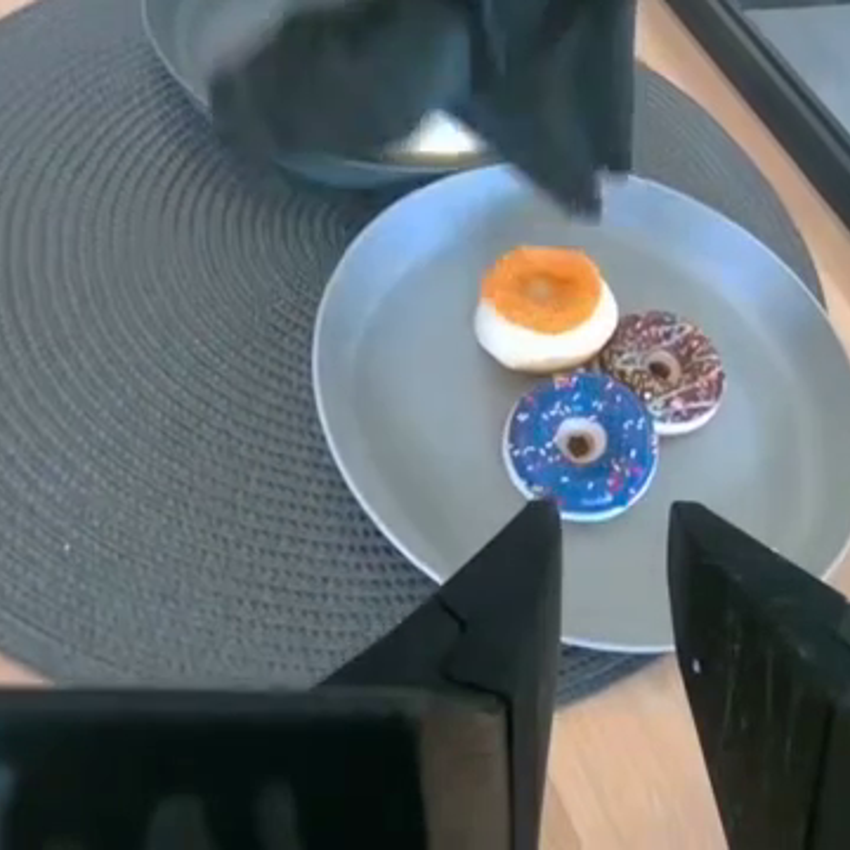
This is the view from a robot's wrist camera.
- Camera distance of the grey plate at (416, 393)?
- 26.0 centimeters
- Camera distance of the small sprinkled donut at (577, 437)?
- 24.0 centimeters
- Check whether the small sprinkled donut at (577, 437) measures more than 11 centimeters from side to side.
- no
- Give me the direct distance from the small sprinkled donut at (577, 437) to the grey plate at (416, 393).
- 5.8 centimeters
